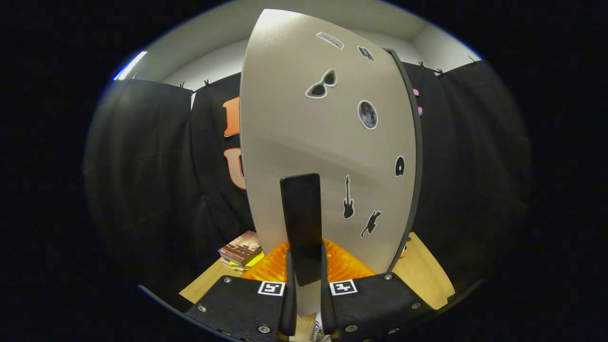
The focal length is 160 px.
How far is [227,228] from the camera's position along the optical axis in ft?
1.382

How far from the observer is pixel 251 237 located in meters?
0.265

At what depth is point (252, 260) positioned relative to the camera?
21.9 centimetres

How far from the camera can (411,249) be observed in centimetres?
24.8

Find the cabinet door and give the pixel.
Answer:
[327,142]

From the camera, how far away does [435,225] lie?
0.320 m

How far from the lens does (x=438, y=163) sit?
290 millimetres

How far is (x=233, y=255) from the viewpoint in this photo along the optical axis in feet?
0.682

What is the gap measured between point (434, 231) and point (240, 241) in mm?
513

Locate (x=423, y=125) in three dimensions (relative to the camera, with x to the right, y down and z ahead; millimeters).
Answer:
(280, -144, 282)

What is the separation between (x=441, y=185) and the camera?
0.973 feet

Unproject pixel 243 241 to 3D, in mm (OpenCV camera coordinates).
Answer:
(-122, 138, 252)
